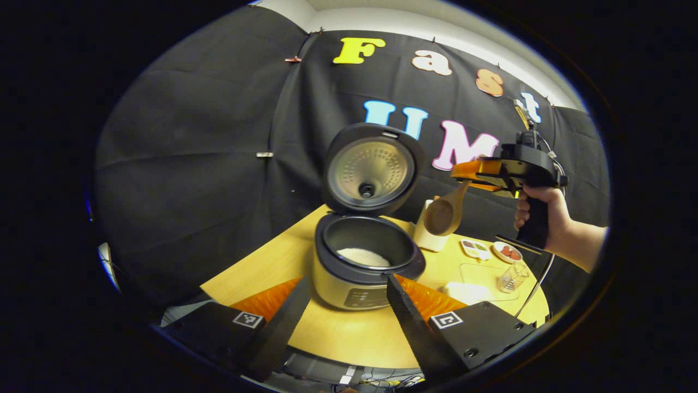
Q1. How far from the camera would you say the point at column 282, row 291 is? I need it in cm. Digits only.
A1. 10.8

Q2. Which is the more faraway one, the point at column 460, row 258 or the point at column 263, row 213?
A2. point at column 263, row 213

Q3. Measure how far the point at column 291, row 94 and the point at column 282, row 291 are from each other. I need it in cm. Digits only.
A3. 109.1

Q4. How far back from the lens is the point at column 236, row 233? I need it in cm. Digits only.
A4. 79.2

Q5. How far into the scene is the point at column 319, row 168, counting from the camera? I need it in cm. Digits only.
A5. 93.8

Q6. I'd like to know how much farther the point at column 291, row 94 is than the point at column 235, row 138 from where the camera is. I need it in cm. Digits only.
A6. 15.4

